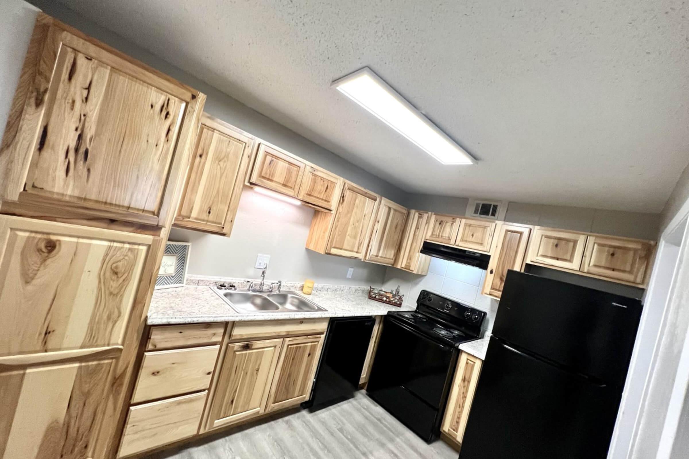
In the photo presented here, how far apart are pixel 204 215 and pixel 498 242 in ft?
8.59

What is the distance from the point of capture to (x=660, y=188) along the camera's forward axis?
1.75 metres

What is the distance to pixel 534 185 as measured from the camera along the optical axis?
226 cm

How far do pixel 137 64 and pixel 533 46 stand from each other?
5.31 feet

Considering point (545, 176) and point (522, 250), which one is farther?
point (522, 250)

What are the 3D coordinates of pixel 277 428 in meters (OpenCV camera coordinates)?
(-0.53, 1.59, 2.21)

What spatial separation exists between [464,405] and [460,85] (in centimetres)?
251

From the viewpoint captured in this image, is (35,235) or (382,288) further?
(382,288)

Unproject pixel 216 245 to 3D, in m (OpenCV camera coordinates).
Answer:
(-1.07, 0.14, 2.29)

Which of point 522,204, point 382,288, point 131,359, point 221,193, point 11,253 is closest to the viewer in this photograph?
point 11,253

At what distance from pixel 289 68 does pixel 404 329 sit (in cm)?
246

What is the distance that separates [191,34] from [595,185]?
8.81ft

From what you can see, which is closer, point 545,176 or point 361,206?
point 545,176

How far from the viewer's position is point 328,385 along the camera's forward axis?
8.34 feet

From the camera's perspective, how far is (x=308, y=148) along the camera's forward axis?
2.62 m

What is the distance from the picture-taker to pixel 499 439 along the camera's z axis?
6.54 ft

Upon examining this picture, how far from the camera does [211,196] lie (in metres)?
1.92

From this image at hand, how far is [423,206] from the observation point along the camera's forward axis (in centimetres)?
365

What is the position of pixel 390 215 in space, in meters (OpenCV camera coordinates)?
(0.55, -0.17, 3.29)

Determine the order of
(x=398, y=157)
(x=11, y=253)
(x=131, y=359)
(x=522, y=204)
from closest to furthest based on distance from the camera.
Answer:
(x=11, y=253), (x=131, y=359), (x=398, y=157), (x=522, y=204)

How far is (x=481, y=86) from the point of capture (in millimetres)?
1196

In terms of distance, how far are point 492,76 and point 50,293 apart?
6.78 ft

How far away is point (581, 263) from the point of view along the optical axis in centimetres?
228
